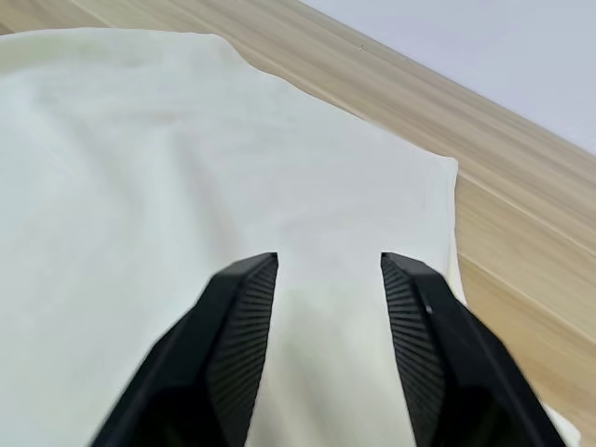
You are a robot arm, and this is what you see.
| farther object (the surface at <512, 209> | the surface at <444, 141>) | the surface at <444, 141> |
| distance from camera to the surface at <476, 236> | 23 cm |
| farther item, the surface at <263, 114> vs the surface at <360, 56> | the surface at <360, 56> |
